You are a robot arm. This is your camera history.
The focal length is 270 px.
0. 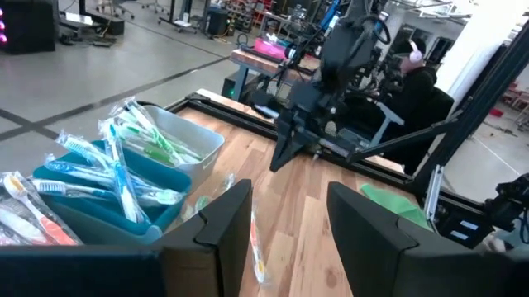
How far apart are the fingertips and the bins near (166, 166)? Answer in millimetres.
384mm
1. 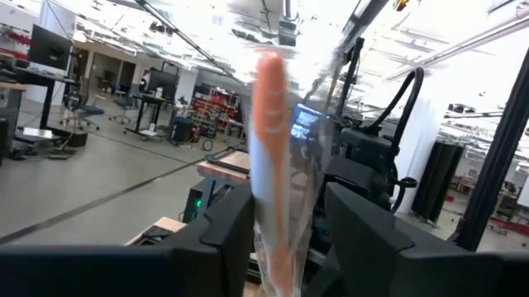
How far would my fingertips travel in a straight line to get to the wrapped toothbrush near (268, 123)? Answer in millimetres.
43mm
